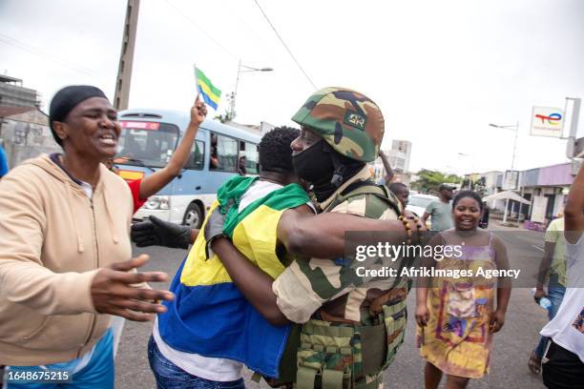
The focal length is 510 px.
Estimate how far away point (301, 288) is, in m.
1.261
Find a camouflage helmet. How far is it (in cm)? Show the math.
Location: (344, 122)
Endpoints: (306, 100), (380, 142)
Size in the image = √((380 - 306)² + (142 - 100)²) = 85 px
Real size ≈ 23.4 cm
Distance = focal length × real size / size in the image = 510 × 23.4 / 85 = 140.4 cm
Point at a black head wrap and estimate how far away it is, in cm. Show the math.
Location: (70, 103)
Endpoints: (49, 123), (89, 85)
Size in the image = √((89 - 49)² + (123 - 85)²) = 55 px
Real size ≈ 18.0 cm
Distance = focal length × real size / size in the image = 510 × 18.0 / 55 = 166.9 cm
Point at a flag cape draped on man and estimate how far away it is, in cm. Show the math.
Location: (218, 295)
Endpoints: (210, 356), (256, 178)
Size in the image = √((256 - 210)² + (356 - 178)²) = 184 px
Real size ≈ 51.6 cm
Distance = focal length × real size / size in the image = 510 × 51.6 / 184 = 143.0 cm
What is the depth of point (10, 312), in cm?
142.6
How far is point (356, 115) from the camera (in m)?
1.395
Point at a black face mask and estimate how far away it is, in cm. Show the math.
Location: (324, 169)
Endpoints: (292, 161), (354, 174)
Size in the image = √((354 - 292)² + (174 - 161)²) = 63 px
Real size ≈ 18.2 cm
Distance = focal length × real size / size in the image = 510 × 18.2 / 63 = 147.3 cm
